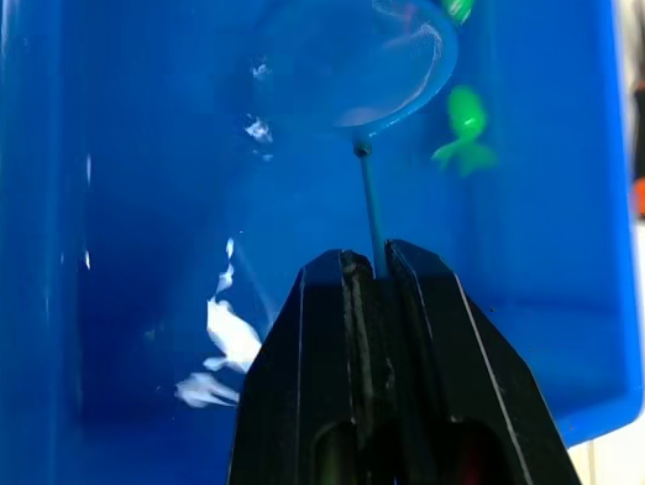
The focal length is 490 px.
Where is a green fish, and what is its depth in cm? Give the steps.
Location: (465, 110)
Endpoints: (449, 95), (468, 173)
Span in the image = √((468 − 449)² + (173 − 95)²) = 80 px
True span ≈ 3.7 cm
Depth = focal length × true span / span in the image = 490 × 3.7 / 80 = 22.7 cm
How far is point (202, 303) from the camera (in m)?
0.159
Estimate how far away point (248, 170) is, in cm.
17.0
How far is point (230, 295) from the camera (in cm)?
16.3
